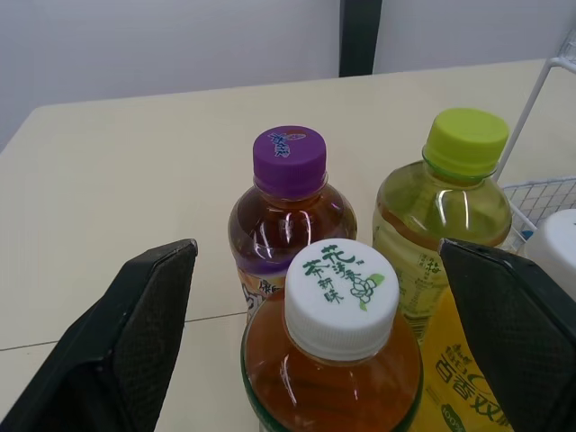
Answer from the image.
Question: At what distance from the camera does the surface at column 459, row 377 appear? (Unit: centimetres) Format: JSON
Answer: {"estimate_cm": 11.8}

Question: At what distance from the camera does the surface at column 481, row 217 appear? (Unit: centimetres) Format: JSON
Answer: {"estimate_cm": 15.2}

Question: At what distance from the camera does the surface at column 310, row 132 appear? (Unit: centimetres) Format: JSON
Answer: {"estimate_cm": 14.5}

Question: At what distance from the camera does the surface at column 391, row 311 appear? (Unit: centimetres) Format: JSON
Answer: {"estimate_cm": 8.3}

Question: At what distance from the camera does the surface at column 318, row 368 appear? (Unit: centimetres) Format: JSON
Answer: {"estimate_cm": 9.6}

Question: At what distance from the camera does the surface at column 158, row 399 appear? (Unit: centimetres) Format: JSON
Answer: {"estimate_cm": 7.2}

